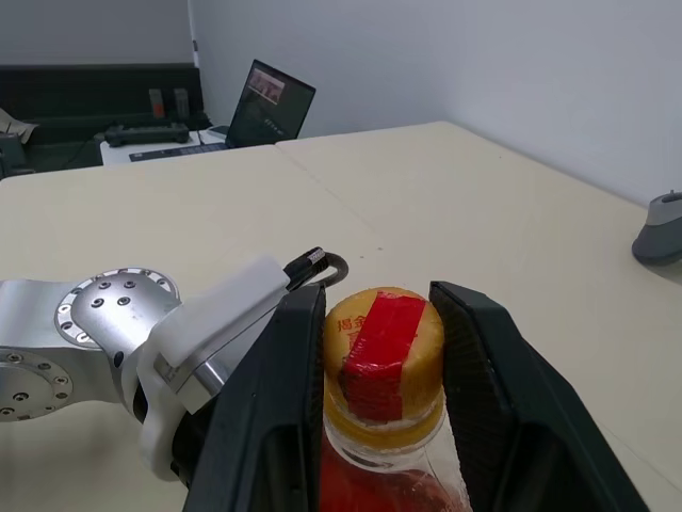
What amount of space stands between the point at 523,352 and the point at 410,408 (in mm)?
27

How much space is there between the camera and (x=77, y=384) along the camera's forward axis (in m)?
0.202

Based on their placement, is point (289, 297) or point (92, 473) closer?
point (289, 297)

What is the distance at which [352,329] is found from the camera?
0.087 meters

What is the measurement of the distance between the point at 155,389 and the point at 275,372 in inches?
3.78

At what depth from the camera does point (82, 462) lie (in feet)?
0.816

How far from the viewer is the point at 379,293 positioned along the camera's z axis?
0.095m

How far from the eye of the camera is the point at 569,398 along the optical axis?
64 mm

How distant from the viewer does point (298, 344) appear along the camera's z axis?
0.229ft

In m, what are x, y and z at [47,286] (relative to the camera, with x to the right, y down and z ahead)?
(-0.149, 0.016, 0.216)

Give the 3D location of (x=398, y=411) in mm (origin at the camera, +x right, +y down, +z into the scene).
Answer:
(13, 31, 84)

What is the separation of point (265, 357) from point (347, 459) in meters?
0.054

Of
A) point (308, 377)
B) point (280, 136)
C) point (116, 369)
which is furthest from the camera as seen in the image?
point (280, 136)

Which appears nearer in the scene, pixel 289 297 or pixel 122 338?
pixel 289 297

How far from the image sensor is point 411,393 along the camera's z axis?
82 mm

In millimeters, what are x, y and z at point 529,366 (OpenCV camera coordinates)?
(31, 17, 66)

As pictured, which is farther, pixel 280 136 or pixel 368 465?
pixel 280 136

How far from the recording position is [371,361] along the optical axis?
8.0 centimetres

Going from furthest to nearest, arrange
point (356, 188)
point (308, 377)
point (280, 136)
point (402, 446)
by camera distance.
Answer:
point (280, 136) → point (356, 188) → point (402, 446) → point (308, 377)

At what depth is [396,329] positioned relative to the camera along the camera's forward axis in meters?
0.086

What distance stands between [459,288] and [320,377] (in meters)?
0.034

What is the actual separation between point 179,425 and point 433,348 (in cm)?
11.3

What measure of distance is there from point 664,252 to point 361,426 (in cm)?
47.4
